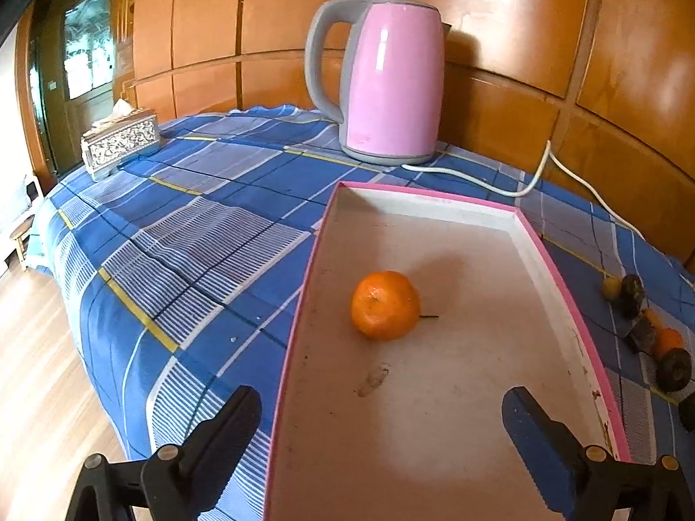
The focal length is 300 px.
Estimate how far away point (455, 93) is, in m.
0.441
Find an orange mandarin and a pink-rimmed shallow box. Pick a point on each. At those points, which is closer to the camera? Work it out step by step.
Orange mandarin: at (385, 304), depth ≈ 16.8 cm
Pink-rimmed shallow box: at (482, 318), depth ≈ 21.0 cm
Comparison: 16.8 < 21.0
Closer to the camera: orange mandarin
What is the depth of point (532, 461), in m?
0.077
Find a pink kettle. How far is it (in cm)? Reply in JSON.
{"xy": [388, 79], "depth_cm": 30.6}
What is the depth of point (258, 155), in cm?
39.6
